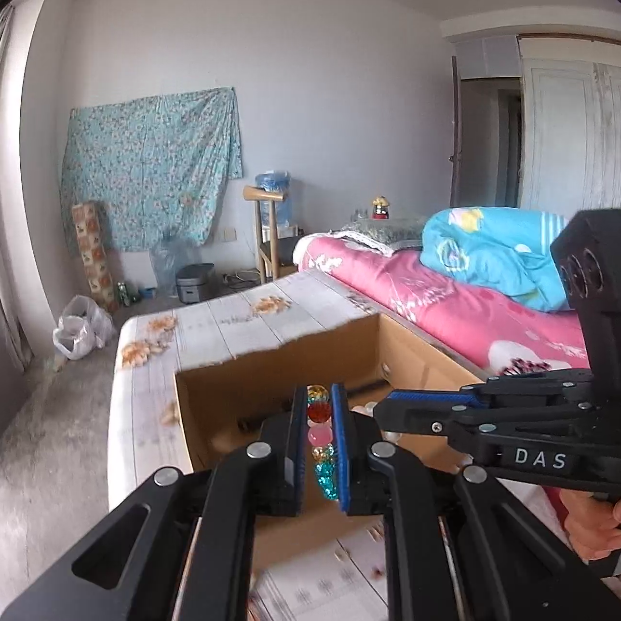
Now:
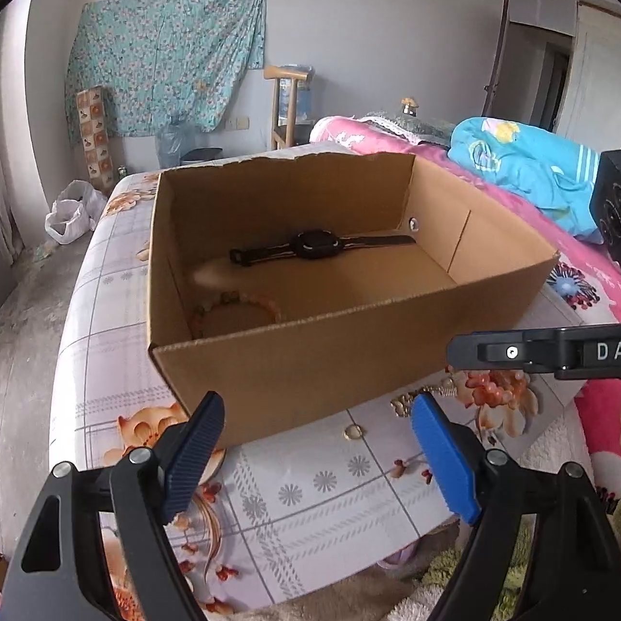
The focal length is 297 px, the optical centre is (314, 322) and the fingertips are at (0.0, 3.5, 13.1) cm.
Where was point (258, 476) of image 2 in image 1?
[280, 587]
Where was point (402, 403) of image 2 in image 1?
[376, 529]
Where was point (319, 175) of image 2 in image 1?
[301, 351]
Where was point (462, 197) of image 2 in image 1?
[419, 352]
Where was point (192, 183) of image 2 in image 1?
[201, 379]
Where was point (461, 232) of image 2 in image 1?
[421, 379]
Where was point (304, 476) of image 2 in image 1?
[311, 584]
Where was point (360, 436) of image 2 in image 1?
[347, 555]
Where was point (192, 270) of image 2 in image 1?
[210, 437]
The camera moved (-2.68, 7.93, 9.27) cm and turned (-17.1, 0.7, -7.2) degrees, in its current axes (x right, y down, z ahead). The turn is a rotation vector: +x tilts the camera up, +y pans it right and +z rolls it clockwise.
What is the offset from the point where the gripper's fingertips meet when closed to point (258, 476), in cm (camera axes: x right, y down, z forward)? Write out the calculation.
Match in image 1: (280, 587)
Lens distortion: too large to triangulate
Depth by eye ≈ 16.7 cm
Right of the camera ≈ -3.6 cm
Down from the camera ≈ 9.7 cm
Offset = (right, down, depth) - fingertips = (-3.6, 9.7, 16.7) - (0.0, 3.5, 13.1) = (-3.6, 6.2, 3.6) cm
Would the fingertips close on that exact spot? no
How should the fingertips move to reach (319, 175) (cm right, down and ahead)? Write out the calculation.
Match in image 1: (301, 351)
Lens distortion: too large to triangulate
Depth by eye ≈ 30.3 cm
Right of the camera ≈ 0.5 cm
Down from the camera ≈ -16.4 cm
Offset = (right, down, depth) - fingertips = (0.5, -16.4, 30.3) - (0.0, 3.5, 13.1) = (0.5, -19.9, 17.2) cm
Would the fingertips close on that exact spot? no
